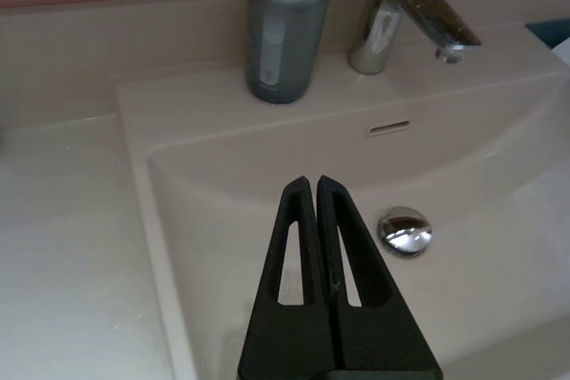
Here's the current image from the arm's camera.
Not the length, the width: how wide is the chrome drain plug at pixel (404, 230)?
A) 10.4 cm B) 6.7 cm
B)
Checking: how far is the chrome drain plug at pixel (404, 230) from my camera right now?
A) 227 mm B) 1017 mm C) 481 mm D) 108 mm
C)
